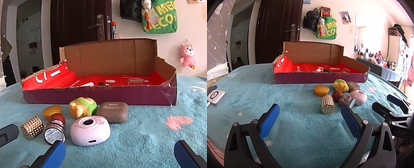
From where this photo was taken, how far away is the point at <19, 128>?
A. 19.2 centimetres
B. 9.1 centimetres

A. 19.2 centimetres

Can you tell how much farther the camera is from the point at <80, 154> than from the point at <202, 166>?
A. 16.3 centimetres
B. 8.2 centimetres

B. 8.2 centimetres

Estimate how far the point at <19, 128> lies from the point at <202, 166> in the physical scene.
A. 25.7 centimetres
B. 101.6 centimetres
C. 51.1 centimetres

A. 25.7 centimetres

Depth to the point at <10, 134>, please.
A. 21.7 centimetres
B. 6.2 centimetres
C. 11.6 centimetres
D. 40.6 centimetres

C. 11.6 centimetres

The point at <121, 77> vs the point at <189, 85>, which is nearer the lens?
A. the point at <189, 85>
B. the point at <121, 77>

A. the point at <189, 85>

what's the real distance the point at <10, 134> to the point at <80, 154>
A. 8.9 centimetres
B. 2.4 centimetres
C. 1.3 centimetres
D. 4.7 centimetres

A. 8.9 centimetres

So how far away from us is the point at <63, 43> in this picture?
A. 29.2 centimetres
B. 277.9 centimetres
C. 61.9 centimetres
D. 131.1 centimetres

D. 131.1 centimetres

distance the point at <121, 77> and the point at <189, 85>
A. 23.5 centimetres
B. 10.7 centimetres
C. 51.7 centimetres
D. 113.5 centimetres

A. 23.5 centimetres

